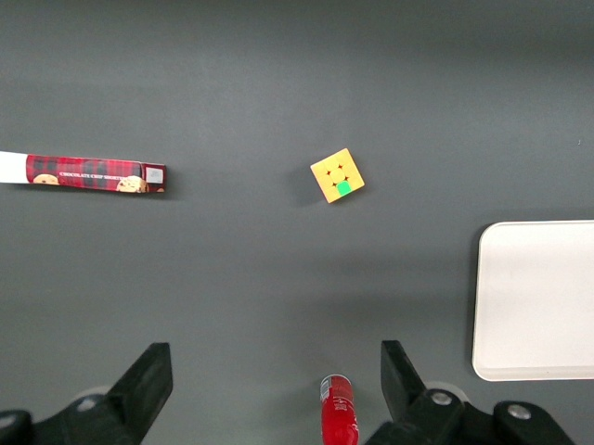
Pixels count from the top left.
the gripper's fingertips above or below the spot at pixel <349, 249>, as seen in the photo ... below
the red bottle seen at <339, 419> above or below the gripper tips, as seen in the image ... below
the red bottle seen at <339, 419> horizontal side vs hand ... right
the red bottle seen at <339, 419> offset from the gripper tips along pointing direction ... 29.5 cm
